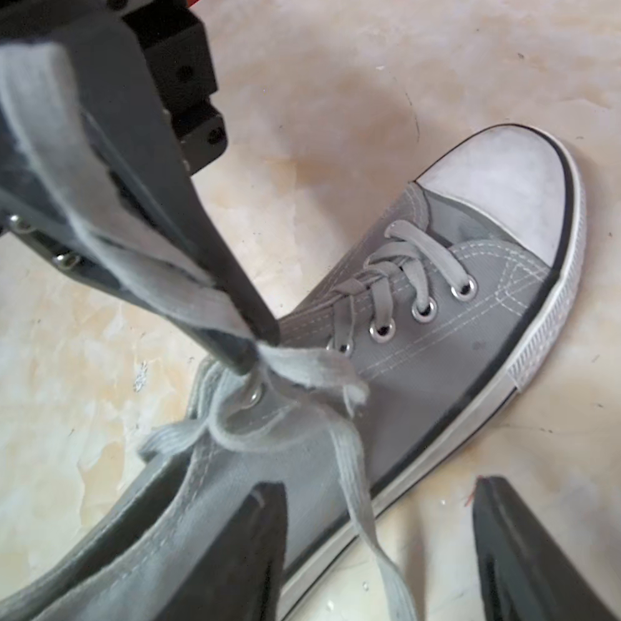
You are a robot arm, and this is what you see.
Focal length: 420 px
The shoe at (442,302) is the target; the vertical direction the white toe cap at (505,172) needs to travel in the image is down.
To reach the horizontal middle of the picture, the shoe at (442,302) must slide left.
